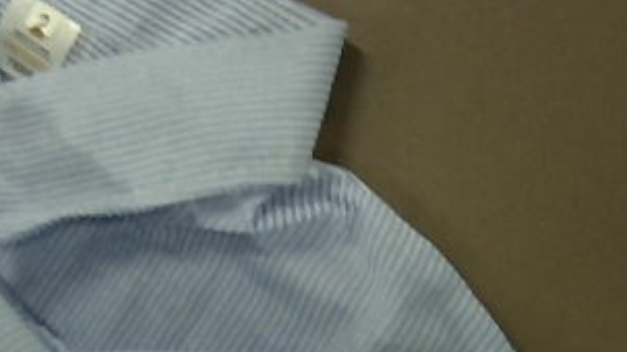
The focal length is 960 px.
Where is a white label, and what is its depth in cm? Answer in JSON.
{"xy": [36, 36], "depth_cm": 27.6}
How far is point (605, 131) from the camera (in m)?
0.24
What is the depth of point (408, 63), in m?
0.26
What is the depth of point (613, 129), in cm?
24.3
